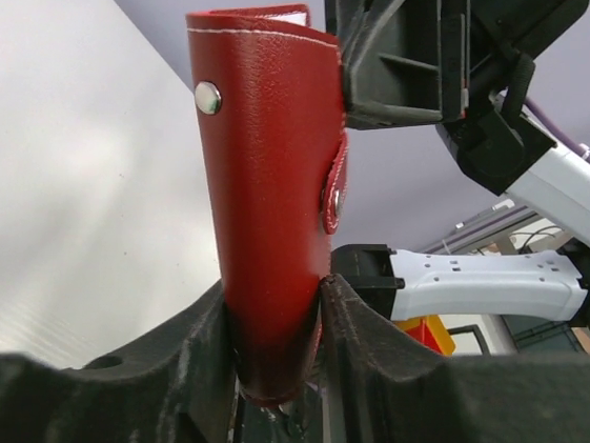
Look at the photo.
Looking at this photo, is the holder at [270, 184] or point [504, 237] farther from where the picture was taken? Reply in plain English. Of the holder at [270, 184] and point [504, 237], the one farther from the camera is point [504, 237].
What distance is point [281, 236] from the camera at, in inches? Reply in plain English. In camera coordinates, point [281, 236] has a depth of 4.1 inches.
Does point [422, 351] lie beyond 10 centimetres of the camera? no
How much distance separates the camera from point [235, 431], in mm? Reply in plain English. Measured from the camera, point [235, 431] is 102 millimetres away.
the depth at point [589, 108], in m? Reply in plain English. Point [589, 108] lies at roughly 0.613 metres from the camera.
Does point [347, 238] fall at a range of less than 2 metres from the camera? yes
